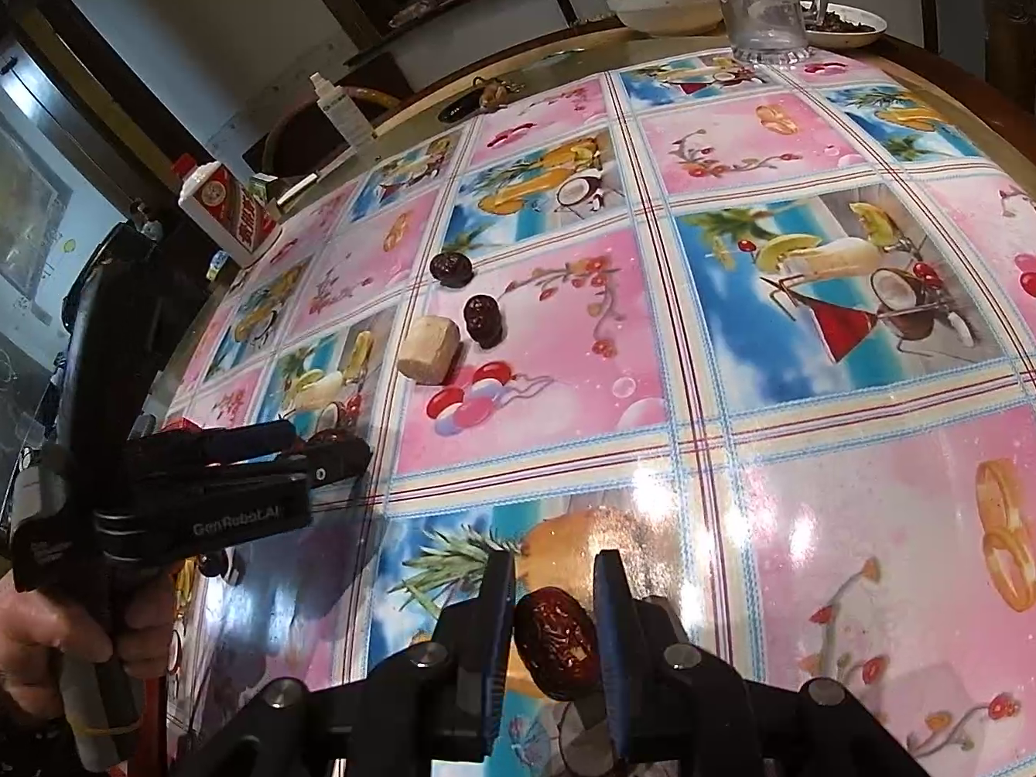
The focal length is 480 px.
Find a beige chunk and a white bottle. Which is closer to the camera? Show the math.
Beige chunk: at (429, 350), depth ≈ 21.3 cm
White bottle: at (338, 105), depth ≈ 51.8 cm
Compare the depths: 21.3 < 51.8
Answer: beige chunk
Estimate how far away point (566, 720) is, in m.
0.136
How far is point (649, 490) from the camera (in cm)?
16.3
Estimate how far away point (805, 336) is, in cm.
16.5
